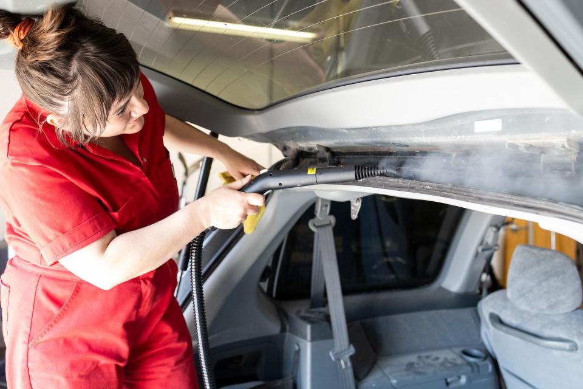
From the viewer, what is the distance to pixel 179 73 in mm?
1199

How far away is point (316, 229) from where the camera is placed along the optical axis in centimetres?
168

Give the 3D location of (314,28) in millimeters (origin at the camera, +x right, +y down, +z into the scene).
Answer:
(38, -269, 818)

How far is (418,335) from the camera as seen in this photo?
203cm

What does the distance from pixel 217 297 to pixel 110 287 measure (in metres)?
0.67

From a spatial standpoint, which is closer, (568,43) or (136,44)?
(568,43)

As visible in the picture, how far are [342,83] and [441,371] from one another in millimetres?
1358

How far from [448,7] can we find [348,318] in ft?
5.05

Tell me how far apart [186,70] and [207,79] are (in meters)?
0.05

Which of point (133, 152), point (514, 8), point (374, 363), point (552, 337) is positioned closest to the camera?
point (514, 8)

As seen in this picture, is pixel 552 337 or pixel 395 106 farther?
pixel 552 337

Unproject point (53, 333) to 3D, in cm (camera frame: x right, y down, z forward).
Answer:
(-50, 29, 106)

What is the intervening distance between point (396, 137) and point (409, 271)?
1377 mm

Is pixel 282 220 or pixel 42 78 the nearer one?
pixel 42 78

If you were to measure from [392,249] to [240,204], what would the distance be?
1204 mm

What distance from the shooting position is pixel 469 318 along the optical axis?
213cm

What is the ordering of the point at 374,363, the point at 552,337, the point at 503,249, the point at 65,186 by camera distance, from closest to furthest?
the point at 65,186 → the point at 552,337 → the point at 374,363 → the point at 503,249

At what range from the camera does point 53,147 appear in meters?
0.97

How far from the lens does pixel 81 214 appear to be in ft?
3.14

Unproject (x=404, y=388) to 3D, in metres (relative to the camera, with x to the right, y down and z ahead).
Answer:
(0.39, 0.68, 1.77)

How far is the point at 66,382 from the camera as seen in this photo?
1.07 metres

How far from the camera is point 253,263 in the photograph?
169cm

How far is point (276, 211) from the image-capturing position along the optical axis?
166 cm
